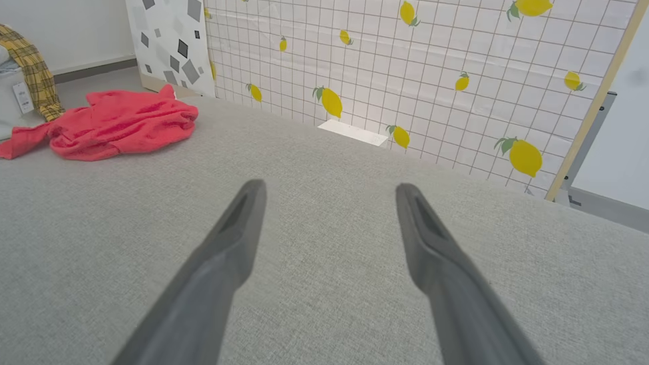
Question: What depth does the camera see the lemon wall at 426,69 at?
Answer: 87.1 centimeters

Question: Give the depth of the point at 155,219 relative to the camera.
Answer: 33.6 centimeters

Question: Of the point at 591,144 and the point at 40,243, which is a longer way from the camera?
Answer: The point at 591,144

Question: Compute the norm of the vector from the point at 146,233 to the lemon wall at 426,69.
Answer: 79.1 centimeters

